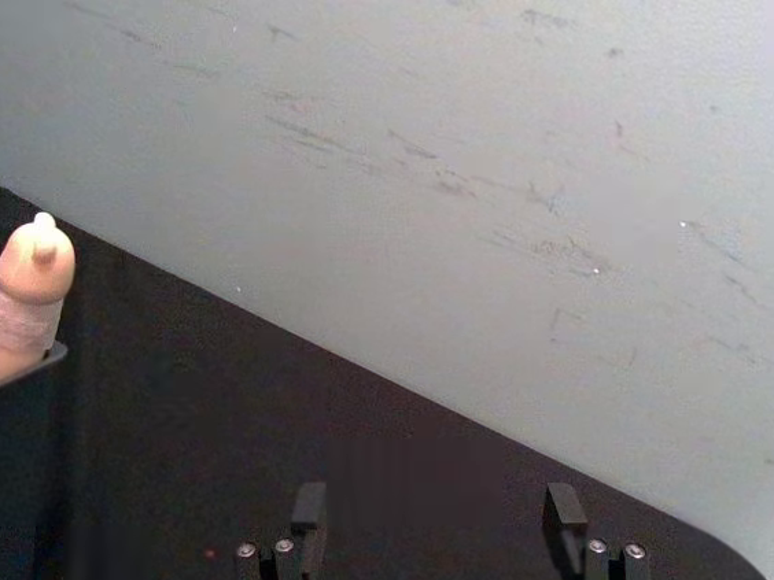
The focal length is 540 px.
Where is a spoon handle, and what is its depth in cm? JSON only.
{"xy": [30, 290], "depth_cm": 14.0}
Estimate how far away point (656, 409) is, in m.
0.416
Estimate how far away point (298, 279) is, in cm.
46.0
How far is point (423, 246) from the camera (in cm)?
41.9
